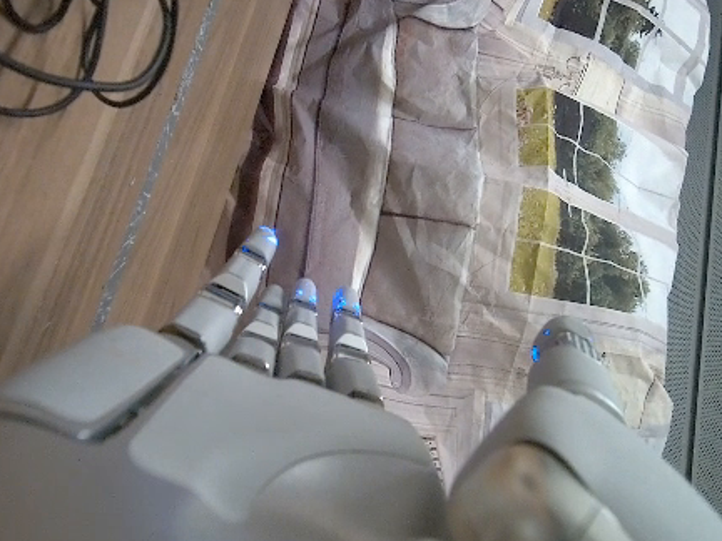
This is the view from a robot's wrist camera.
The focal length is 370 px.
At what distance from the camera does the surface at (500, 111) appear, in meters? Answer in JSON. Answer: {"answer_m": 0.654}
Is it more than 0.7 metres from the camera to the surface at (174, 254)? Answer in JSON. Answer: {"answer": false}
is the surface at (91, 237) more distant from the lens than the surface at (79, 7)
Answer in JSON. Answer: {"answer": true}
